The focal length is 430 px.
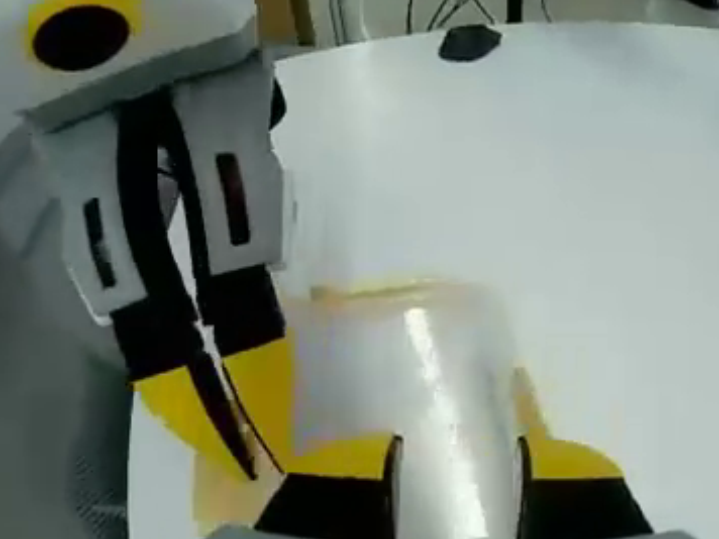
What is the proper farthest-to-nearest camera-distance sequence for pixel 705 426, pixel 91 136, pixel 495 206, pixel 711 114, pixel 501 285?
pixel 711 114 → pixel 495 206 → pixel 501 285 → pixel 705 426 → pixel 91 136

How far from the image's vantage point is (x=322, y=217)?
0.339 m

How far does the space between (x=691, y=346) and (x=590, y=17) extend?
10.340 feet

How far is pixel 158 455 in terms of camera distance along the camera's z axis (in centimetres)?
23.4

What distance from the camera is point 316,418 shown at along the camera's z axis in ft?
0.772

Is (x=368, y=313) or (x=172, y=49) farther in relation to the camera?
(x=368, y=313)

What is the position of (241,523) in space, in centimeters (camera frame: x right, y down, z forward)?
(-7.3, 14.1, 20.1)

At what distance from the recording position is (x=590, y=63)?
0.450m

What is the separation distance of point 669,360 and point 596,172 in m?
0.184

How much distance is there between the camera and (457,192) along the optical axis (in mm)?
330

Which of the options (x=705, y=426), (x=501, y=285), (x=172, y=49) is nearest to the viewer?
(x=172, y=49)

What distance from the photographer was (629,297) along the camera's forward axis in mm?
239

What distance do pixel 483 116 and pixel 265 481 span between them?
1.226 ft

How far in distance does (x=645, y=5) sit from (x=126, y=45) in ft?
13.460

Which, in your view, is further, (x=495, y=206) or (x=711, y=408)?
(x=495, y=206)

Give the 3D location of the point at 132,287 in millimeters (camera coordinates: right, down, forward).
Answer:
(-74, 7, 123)

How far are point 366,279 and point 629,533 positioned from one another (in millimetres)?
242

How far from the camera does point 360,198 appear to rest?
0.345 metres

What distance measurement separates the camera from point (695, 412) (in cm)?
18.0

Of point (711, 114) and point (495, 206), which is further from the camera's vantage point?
point (711, 114)

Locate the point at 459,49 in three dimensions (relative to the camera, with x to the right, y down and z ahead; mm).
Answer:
(119, -282, 483)

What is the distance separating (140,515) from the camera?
208 millimetres
